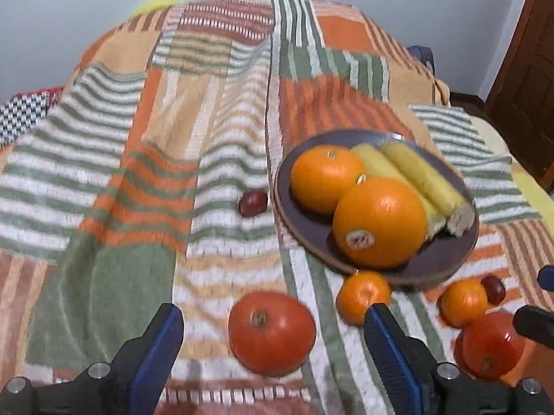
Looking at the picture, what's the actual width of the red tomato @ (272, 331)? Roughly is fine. Somewhere near 49 mm.
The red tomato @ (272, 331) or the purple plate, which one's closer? The red tomato is closest.
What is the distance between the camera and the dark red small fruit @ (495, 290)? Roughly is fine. Its depth is about 209 mm.
